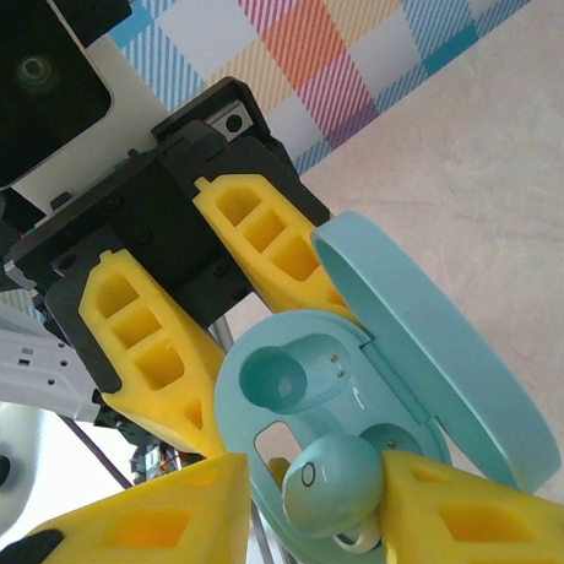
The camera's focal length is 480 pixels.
### Which is nearer to bumping into the top border of the picture: the lid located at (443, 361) or the tiny pale-blue earbud located at (331, 489)?
the lid

### A gripper sweeps horizontally across the image from the left edge to the right edge. Which does it pass first, the tiny pale-blue earbud located at (331, 489) or the lid?
the tiny pale-blue earbud

### Say the pale-blue charging case located at (413, 373) is blown rightward. Does it drift toward the middle or the edge of the image?
the edge

### Would nudging the lid leftward in the camera's view give it more room from the tiny pale-blue earbud located at (331, 489)?
no

### To centre the pale-blue charging case located at (413, 373) in the photo, should the camera be panned left or right?
right

